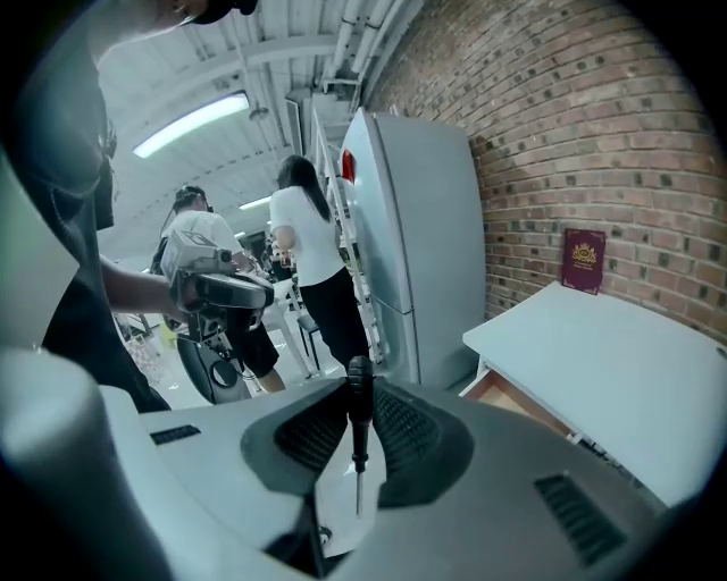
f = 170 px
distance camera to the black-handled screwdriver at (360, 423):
4 inches.
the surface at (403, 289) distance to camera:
27 inches.
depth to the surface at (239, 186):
111 inches.
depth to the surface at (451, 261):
28 inches.
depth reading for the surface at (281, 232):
28 inches.
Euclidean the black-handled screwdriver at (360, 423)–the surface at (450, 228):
31 inches.
